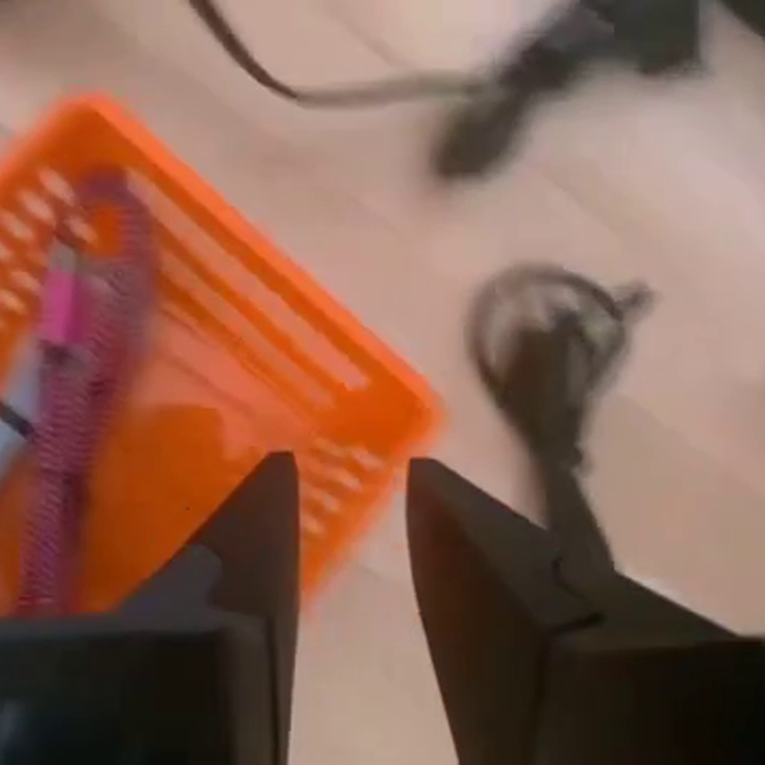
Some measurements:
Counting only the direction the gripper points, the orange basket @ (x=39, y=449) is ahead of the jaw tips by 2.5 inches.
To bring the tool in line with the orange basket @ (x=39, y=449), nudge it left.
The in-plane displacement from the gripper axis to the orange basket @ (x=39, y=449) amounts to 2.9 inches to the left and 0.9 inches down.
